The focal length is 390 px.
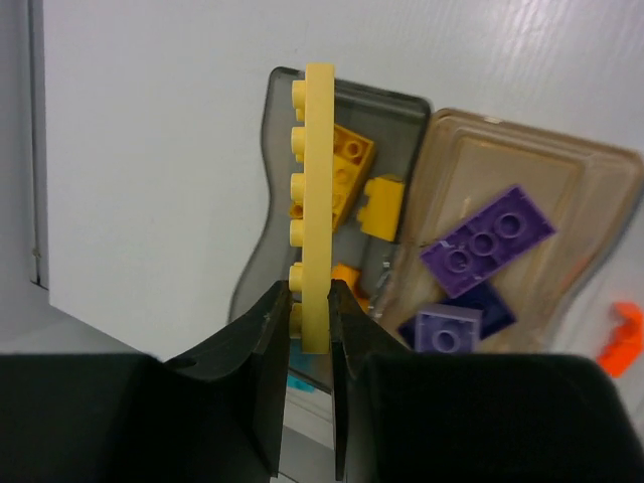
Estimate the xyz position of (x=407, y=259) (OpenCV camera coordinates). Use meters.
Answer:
(0.050, 0.008, 0.239)

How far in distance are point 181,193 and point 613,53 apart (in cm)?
28.2

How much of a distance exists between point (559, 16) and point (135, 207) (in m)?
0.32

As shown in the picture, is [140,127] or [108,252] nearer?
[140,127]

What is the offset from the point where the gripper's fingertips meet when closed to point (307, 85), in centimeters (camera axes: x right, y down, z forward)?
(0.0, -6.7, -2.7)

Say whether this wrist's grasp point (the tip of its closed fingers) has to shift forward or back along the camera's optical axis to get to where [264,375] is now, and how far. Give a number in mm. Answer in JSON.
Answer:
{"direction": "back", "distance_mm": 68}

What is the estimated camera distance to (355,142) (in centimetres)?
22.3

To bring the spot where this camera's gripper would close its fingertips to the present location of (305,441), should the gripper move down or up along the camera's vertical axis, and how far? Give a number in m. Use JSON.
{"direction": "down", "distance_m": 0.142}

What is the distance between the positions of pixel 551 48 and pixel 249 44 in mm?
178

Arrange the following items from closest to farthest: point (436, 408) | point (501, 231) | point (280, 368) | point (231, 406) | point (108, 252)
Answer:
point (436, 408) < point (231, 406) < point (280, 368) < point (501, 231) < point (108, 252)

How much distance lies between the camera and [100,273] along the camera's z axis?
14.43 inches

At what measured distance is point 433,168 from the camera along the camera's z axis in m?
0.23

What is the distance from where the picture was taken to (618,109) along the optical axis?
0.625 feet

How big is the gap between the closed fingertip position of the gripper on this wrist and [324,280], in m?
0.02

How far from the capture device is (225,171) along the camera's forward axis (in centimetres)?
28.6

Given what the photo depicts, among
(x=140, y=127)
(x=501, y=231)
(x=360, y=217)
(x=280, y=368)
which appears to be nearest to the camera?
(x=280, y=368)

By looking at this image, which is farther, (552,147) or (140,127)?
(140,127)

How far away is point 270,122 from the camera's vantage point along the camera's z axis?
0.647ft

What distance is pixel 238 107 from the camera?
27.0 centimetres

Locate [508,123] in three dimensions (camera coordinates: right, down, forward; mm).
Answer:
(99, -66, 210)

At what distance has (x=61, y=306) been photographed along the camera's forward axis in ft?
1.32

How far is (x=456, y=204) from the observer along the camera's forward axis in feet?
0.75

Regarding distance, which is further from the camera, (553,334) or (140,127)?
(140,127)

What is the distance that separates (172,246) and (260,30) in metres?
0.18

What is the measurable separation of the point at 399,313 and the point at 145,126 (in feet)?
0.78

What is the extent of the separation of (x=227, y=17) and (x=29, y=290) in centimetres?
39.6

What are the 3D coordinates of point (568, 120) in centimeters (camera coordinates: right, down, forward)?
(12.5, -6.5, 19.9)
